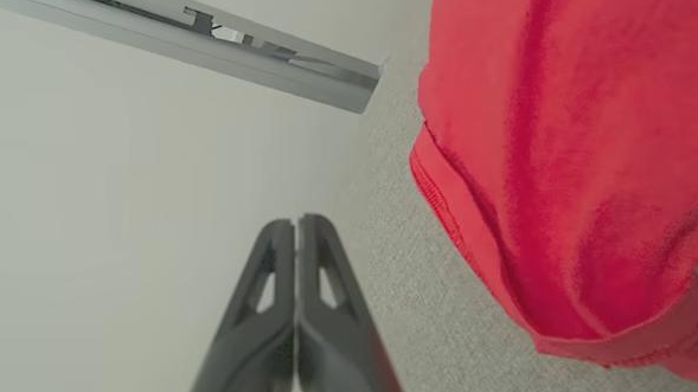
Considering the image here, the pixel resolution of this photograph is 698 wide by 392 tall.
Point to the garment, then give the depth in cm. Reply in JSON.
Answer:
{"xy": [660, 63], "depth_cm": 15.9}

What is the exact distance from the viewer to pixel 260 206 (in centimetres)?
83.2

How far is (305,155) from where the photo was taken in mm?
807

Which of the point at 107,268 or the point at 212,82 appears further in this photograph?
the point at 107,268

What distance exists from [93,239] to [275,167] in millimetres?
286

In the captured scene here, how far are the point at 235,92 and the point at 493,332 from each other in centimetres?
56.0

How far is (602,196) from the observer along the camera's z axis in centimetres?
16.6

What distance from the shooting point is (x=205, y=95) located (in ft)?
2.409

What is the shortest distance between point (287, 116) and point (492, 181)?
59.0 cm

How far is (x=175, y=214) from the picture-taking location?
0.818m

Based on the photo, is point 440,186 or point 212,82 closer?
point 440,186

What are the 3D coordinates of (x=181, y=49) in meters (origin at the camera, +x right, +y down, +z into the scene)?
(-0.209, -0.183, 0.700)

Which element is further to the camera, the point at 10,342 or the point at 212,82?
the point at 10,342

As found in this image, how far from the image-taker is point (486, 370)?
0.255 meters

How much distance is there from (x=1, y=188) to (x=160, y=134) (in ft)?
0.760

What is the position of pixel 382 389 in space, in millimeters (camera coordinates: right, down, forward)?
(4, 23, 72)

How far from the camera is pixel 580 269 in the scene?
0.170 metres

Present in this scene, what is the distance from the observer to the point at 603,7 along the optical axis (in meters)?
0.173
